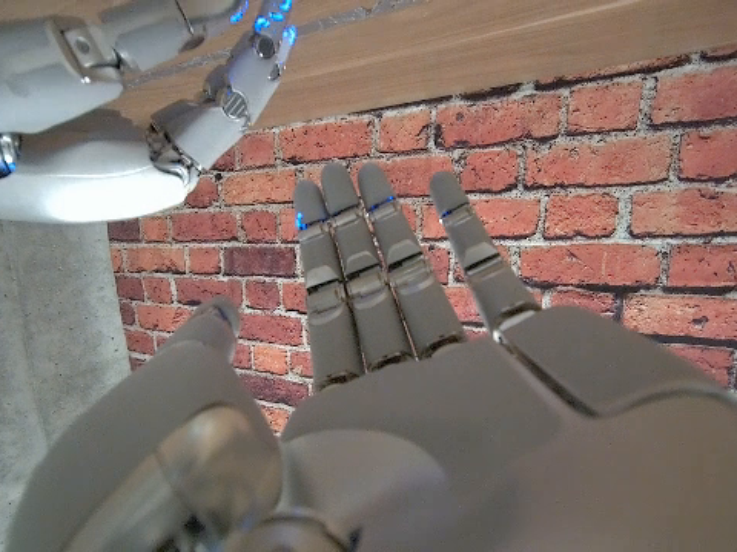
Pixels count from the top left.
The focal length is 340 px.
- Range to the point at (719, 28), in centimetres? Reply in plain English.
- The range from the camera to the point at (719, 28) is 40.3 cm.
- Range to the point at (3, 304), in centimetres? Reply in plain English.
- The range from the camera to the point at (3, 304) is 71.5 cm.
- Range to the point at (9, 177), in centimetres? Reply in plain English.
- The range from the camera to the point at (9, 177) is 14.6 cm.
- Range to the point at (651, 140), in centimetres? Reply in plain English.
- The range from the camera to the point at (651, 140) is 49.4 cm.
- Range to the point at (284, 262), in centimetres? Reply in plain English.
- The range from the camera to the point at (284, 262) is 69.5 cm.
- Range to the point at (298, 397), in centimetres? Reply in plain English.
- The range from the camera to the point at (298, 397) is 73.8 cm.
